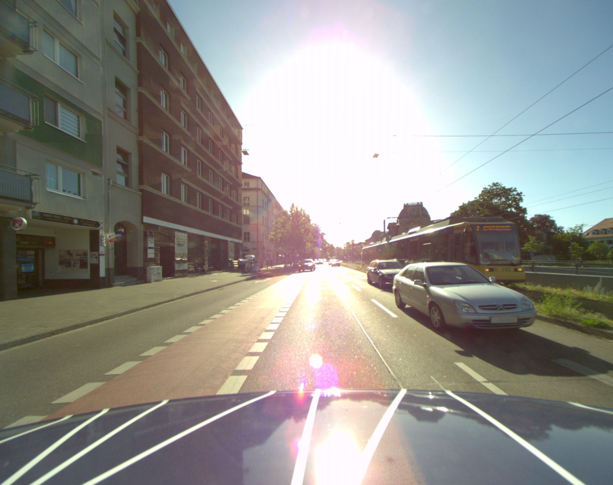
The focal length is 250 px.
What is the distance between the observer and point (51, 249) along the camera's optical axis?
13.9 meters

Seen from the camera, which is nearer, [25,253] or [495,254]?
[495,254]

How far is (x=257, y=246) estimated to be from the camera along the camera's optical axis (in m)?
49.6

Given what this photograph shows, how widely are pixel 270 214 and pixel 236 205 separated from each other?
2128 centimetres

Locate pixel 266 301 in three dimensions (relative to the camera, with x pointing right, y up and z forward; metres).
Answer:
(-1.63, -2.45, 10.36)

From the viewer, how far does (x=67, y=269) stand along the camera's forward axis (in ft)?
45.6

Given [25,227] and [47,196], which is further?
[47,196]

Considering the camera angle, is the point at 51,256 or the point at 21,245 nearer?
the point at 21,245

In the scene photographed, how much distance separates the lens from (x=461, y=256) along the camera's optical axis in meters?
12.5

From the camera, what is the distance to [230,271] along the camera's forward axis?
105 ft

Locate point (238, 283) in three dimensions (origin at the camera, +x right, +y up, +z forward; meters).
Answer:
(-5.02, -3.08, 19.04)

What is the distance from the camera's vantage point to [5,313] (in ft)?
27.4

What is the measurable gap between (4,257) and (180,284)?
833 cm

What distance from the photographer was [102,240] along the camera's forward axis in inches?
548

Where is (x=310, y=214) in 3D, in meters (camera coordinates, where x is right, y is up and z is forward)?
(1.16, 6.92, 64.80)

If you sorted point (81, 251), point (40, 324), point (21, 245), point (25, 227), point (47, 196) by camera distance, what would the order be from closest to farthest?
point (40, 324)
point (25, 227)
point (47, 196)
point (21, 245)
point (81, 251)

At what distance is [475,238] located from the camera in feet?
41.0

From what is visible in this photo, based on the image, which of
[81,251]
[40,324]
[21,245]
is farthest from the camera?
[81,251]

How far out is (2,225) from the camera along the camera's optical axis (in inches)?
392

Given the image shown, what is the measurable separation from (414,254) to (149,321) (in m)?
14.6

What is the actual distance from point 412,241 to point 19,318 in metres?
18.1

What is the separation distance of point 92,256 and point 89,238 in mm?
972

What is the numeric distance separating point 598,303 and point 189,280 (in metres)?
22.2
